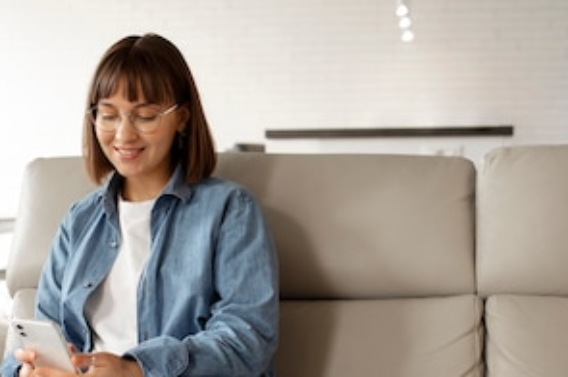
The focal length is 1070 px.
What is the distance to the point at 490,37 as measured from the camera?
285 inches

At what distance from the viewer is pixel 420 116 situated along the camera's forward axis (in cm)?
728

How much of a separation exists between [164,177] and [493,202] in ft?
2.16

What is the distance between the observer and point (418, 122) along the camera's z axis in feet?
23.9

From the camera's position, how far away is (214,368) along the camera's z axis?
70.4 inches

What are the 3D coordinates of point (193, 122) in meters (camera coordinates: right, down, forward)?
(-0.17, -0.13, 2.07)

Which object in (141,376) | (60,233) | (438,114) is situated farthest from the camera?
(438,114)

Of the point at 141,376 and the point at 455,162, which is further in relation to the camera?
the point at 455,162

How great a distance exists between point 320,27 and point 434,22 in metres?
0.75

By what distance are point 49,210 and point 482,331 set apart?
0.93 metres

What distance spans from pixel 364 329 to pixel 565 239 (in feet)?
1.39

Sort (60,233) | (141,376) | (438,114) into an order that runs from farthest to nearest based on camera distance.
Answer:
(438,114) > (60,233) > (141,376)

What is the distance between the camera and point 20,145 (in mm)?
7471

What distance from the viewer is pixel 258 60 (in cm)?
734

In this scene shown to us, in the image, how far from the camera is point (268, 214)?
2161 millimetres

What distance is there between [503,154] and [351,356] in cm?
52

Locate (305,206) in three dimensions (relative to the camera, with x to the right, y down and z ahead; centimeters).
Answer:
(4, 4, 217)

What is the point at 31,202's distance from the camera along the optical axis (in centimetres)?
226

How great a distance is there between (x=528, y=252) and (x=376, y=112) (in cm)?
522

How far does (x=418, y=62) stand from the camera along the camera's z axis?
23.8ft

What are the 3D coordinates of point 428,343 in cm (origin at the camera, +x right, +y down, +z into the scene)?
(28, 30, 209)

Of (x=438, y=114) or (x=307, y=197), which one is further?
(x=438, y=114)

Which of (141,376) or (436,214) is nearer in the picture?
(141,376)
